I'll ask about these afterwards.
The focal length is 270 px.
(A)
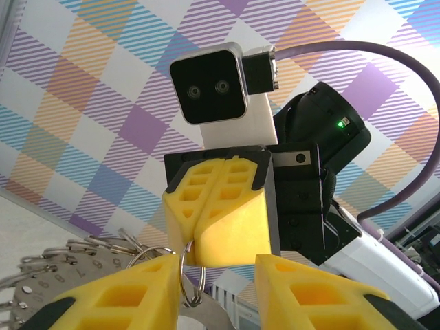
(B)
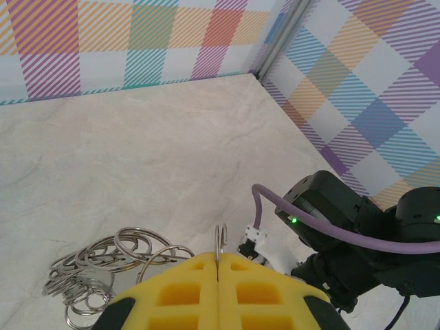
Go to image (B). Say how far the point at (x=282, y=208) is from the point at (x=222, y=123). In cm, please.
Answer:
38.3 cm
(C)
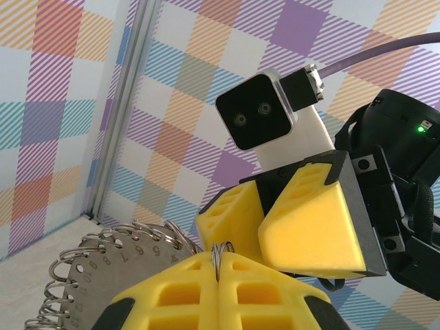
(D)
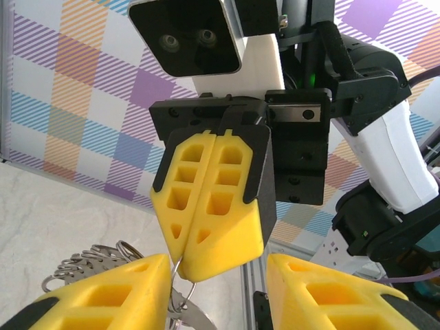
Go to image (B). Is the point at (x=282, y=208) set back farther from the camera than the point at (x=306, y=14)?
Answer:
nope
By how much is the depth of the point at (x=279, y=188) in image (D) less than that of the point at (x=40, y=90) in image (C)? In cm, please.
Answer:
31.6 cm
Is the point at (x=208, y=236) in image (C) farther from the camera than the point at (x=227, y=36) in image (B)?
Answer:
nope
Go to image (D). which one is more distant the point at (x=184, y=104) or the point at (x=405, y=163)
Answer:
the point at (x=405, y=163)
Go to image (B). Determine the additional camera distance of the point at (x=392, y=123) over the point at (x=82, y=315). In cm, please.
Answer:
28.3 cm
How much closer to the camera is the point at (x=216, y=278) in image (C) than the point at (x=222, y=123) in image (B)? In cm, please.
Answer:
53.6 cm
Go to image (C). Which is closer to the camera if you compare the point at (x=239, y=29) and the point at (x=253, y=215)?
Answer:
the point at (x=253, y=215)
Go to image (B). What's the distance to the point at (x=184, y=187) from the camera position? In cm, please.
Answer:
47.7 cm
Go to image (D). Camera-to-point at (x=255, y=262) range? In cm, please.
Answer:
75.8 cm
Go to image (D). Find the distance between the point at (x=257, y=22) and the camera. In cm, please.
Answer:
11.5 cm
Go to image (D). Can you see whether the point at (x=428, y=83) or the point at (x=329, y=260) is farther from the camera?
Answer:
the point at (x=428, y=83)
